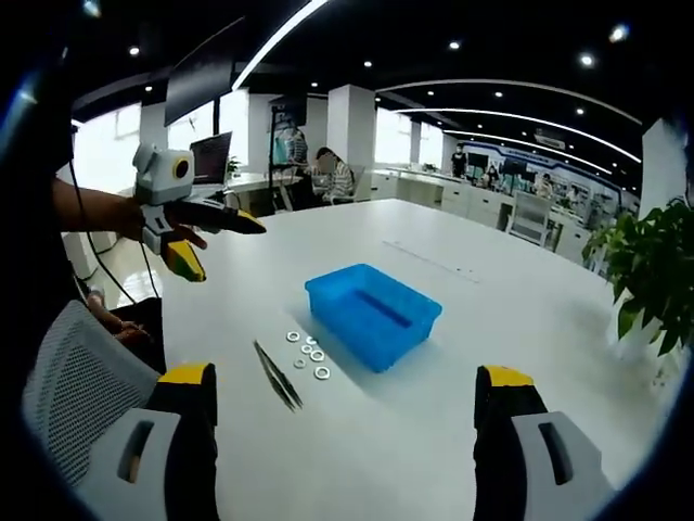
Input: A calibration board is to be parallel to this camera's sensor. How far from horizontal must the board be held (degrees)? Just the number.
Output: 64
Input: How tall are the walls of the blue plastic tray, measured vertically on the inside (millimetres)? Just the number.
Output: 52
